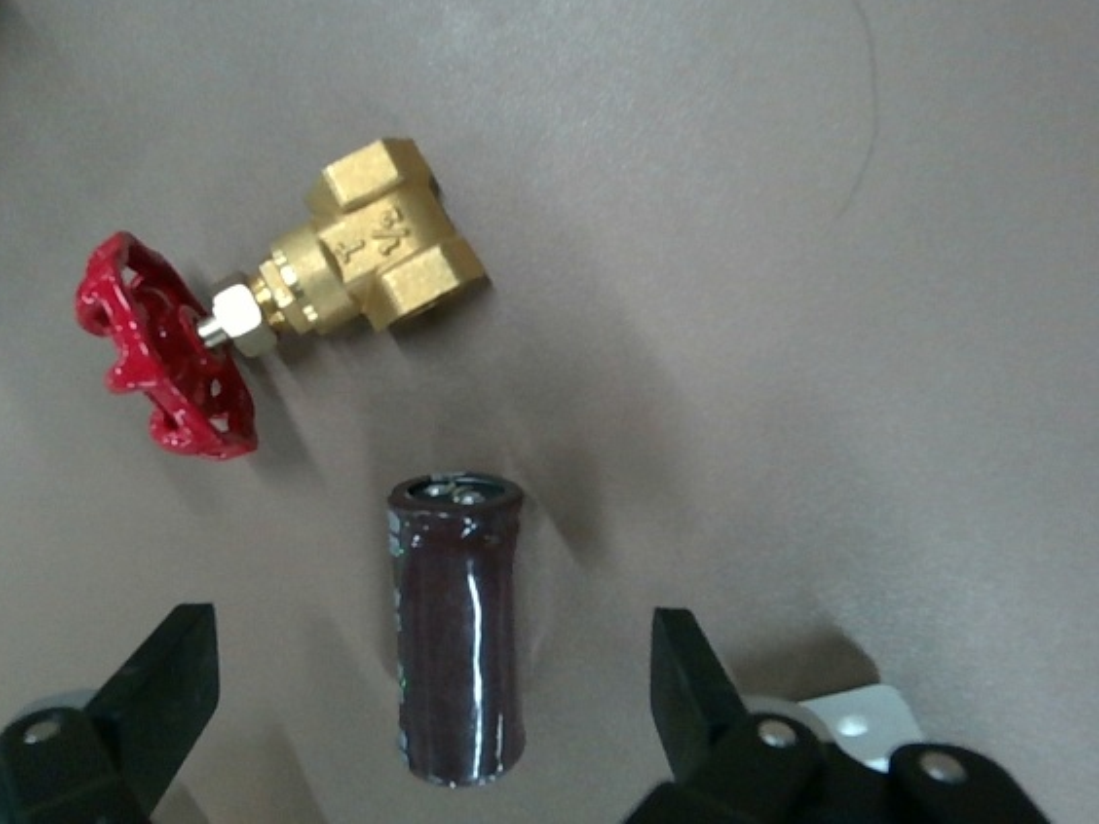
**Suppose a toss meant for the red handwheel at (151, 336) hit the dark cylindrical electrolytic capacitor at (460, 630) instead. Did it go wide to the left or right of the target, as seen by the camera?**
right

**Which half of the photo, left or right, would you crop off to keep the red handwheel at (151, 336)?**
right

